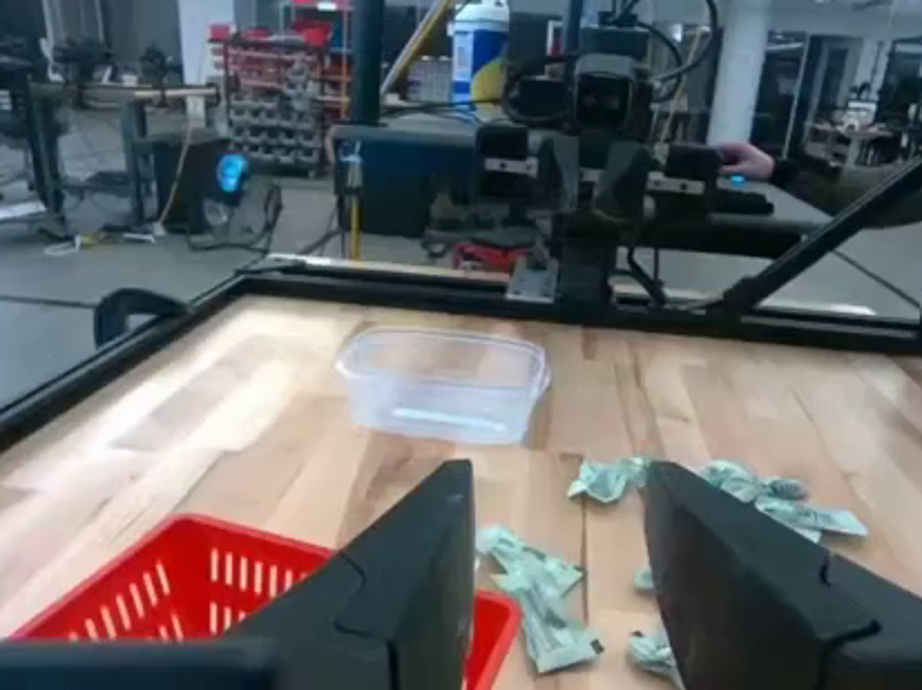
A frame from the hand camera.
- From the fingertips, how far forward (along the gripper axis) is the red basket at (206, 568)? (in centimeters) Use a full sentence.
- Along where the gripper points, the separation between its tips and the red basket at (206, 568) is 15.6 centimeters.
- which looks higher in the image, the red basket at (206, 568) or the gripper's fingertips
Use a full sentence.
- In the image, the gripper's fingertips appear higher than the red basket at (206, 568).
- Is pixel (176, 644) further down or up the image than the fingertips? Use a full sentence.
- Pixel (176, 644) is further down in the image.
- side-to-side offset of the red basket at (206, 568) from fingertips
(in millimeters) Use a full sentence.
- I need to move sideways to line up with the red basket at (206, 568), and the move is 132 millimeters left.
